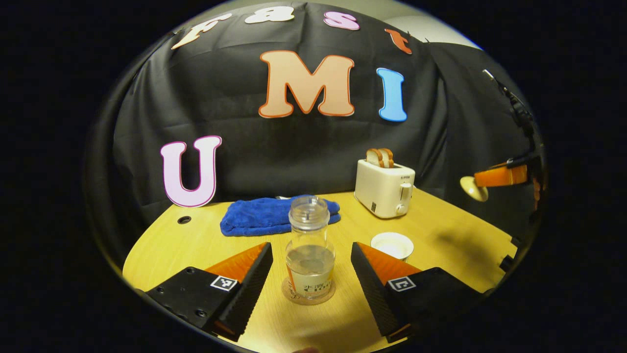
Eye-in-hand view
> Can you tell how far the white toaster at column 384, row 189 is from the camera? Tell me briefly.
Close to 390 mm.
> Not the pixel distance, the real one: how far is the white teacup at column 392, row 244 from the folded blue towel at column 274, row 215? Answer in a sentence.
I get 285 mm.
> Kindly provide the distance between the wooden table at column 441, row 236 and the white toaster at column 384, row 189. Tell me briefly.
approx 241 mm
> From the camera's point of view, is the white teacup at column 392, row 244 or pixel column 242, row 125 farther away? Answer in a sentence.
Pixel column 242, row 125 lies farther out.
